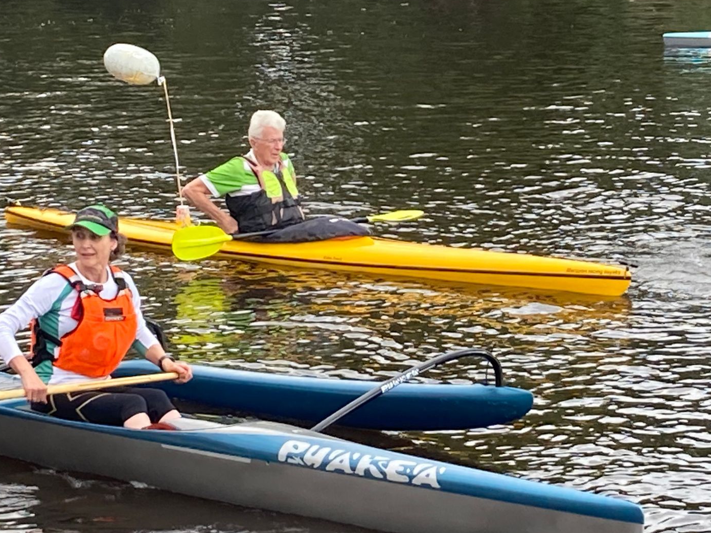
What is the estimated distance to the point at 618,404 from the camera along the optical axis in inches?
357

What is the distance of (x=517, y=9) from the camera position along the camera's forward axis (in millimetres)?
27247

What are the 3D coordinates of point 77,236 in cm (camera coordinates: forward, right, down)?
(788, -147, -16)

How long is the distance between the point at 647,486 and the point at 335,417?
173 cm

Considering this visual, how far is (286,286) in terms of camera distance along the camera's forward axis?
11.9 metres

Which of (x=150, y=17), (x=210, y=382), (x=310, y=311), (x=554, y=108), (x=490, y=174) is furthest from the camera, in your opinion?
(x=150, y=17)

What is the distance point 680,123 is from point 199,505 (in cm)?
1076

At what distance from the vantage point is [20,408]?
854 centimetres

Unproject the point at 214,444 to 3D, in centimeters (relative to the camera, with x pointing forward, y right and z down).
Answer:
(792, -75, 94)

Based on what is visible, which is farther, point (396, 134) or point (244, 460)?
point (396, 134)

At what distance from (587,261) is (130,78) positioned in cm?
500

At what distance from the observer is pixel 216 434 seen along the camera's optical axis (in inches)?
312

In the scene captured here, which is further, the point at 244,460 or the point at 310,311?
the point at 310,311

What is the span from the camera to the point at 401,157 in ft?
52.7

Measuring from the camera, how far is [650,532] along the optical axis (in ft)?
24.4

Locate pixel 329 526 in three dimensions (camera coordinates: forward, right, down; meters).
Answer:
(7.67, -0.13, 1.34)

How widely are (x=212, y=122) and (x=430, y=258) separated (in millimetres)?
7226

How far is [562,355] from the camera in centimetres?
1002

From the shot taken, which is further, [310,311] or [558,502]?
[310,311]

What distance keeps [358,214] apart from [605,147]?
3594 mm

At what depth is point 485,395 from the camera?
27.4 feet

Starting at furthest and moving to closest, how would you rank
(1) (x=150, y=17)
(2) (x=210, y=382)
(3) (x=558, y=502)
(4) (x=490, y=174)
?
(1) (x=150, y=17), (4) (x=490, y=174), (2) (x=210, y=382), (3) (x=558, y=502)

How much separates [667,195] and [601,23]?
458 inches
